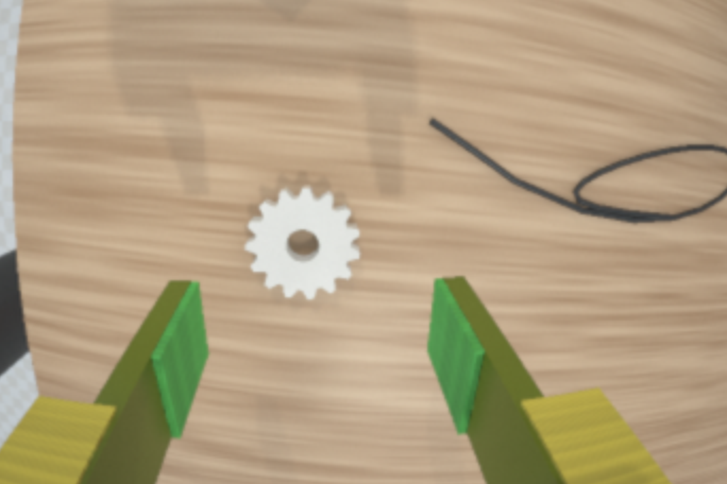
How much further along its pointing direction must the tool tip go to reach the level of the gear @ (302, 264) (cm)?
4.8 cm
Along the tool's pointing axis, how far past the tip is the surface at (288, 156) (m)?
0.060 m
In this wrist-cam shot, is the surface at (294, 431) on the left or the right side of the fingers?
left
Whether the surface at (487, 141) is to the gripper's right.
yes
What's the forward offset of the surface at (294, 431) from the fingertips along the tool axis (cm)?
4.8 cm
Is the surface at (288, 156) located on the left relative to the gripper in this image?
yes
